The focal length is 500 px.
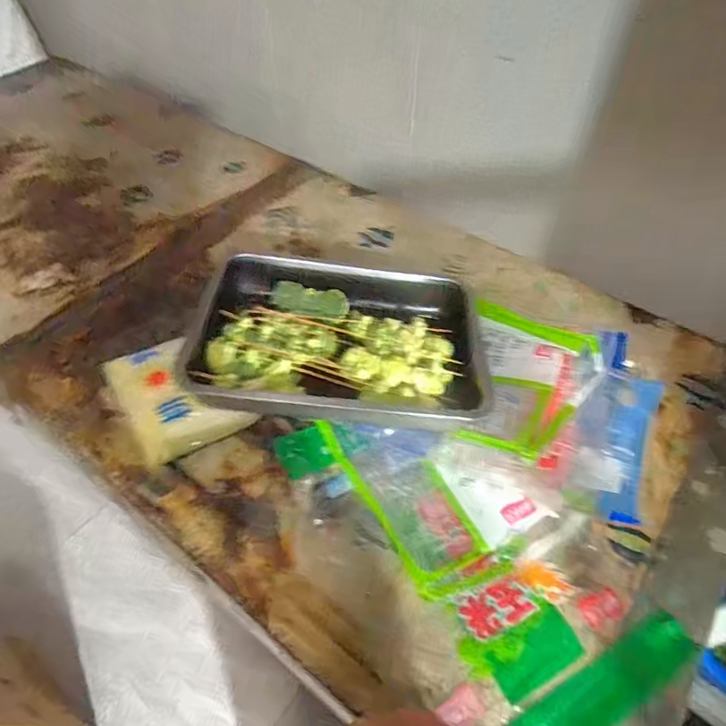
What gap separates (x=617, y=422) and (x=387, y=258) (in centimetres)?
51.3

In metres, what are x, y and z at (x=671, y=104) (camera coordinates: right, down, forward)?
(0.636, -0.533, 1.027)

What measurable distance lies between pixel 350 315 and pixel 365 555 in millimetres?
346

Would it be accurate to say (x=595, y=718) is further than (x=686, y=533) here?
No

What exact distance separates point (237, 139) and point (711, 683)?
149.4 cm

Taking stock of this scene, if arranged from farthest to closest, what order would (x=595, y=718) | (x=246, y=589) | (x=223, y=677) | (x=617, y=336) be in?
1. (x=223, y=677)
2. (x=617, y=336)
3. (x=246, y=589)
4. (x=595, y=718)

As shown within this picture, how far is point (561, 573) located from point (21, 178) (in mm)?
1407

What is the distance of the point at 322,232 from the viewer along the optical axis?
1014 millimetres

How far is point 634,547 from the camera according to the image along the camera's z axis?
617 mm

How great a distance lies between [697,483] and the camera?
649mm

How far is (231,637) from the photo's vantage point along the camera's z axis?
1.305m

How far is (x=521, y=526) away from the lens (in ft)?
2.029

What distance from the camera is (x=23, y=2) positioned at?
1.639 metres

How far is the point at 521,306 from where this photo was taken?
86.3cm

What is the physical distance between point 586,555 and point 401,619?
240 mm

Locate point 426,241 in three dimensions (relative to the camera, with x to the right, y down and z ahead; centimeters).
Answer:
(12.7, -24.1, 99.0)

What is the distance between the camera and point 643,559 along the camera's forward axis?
23.90 inches

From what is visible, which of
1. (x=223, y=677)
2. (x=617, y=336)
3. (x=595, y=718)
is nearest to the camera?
(x=595, y=718)

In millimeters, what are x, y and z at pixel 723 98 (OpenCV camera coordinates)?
(692, -507, 957)

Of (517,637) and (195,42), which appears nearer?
(517,637)

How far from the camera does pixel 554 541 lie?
606 mm

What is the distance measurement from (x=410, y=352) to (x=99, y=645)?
1.348m

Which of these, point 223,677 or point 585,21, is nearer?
point 585,21
